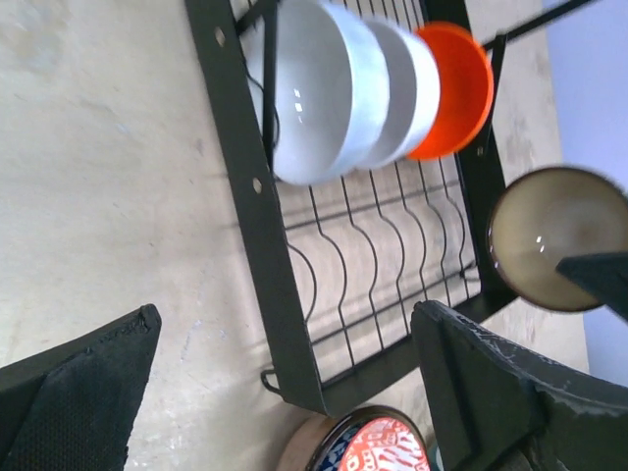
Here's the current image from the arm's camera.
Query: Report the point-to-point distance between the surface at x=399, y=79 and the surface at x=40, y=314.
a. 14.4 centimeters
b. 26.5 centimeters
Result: b.
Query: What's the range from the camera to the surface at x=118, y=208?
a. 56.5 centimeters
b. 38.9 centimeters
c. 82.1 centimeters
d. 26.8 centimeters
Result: d.
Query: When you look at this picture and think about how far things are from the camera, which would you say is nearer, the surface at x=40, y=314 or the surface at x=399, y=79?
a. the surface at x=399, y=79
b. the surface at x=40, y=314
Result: b.
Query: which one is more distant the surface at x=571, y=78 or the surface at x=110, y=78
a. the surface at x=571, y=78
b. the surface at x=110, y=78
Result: a.
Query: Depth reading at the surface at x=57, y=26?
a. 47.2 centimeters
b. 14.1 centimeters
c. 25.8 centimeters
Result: c.
